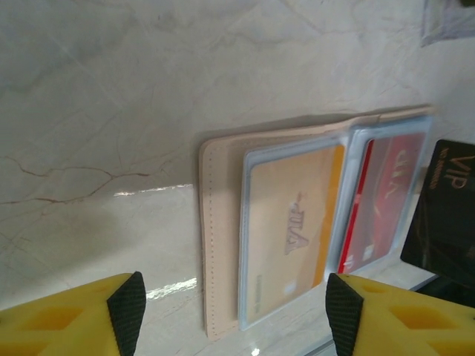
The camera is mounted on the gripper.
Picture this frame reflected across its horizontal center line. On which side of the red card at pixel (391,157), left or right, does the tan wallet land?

left

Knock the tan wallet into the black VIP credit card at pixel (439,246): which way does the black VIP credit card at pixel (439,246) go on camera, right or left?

right

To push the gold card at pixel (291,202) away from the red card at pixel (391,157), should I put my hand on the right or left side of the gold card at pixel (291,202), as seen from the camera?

right

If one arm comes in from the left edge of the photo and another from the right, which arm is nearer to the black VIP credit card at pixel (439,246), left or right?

right

